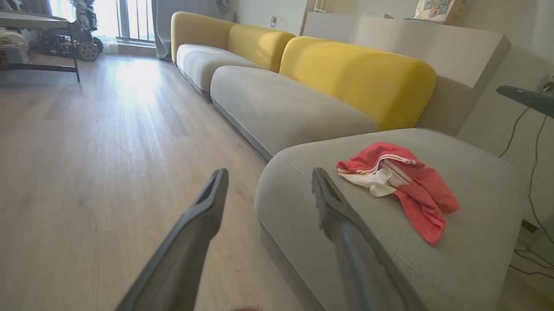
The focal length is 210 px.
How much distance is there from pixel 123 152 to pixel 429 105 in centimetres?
165.5

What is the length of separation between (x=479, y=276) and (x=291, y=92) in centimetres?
102.9

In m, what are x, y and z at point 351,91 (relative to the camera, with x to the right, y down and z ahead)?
(0.454, -0.345, 1.267)

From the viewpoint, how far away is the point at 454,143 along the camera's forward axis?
91.5 centimetres

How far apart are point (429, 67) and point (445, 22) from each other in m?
0.35

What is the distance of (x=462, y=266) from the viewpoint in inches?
13.24

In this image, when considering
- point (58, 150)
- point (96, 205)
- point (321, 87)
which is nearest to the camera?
point (96, 205)

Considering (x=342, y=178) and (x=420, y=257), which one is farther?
(x=342, y=178)

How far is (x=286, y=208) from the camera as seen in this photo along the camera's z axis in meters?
0.54

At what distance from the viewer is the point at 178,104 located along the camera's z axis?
65.31 inches

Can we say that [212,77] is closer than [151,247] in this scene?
No

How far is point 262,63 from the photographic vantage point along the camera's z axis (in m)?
2.02

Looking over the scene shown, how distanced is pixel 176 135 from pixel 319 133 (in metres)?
0.83

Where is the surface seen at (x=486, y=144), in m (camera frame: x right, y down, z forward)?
(1.222, -0.028, 1.177)

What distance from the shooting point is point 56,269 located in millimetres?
506

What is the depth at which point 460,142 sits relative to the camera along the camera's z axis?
969 mm

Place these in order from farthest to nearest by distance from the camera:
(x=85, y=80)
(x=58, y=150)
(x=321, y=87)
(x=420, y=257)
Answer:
(x=85, y=80)
(x=321, y=87)
(x=58, y=150)
(x=420, y=257)

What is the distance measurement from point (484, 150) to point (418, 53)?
686 millimetres

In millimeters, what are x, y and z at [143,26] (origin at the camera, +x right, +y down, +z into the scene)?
(-1928, -1794, 3015)

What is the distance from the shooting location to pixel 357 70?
1.23m

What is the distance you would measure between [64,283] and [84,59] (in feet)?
9.07

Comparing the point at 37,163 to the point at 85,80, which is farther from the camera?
the point at 85,80

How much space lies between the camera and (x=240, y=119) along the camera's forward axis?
1.26m
